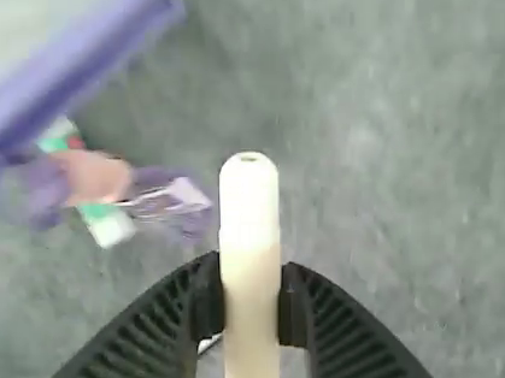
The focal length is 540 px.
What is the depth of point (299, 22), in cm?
28.4
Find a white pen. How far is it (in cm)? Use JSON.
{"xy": [250, 216], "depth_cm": 12.0}
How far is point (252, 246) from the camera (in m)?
0.122
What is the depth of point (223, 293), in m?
0.127
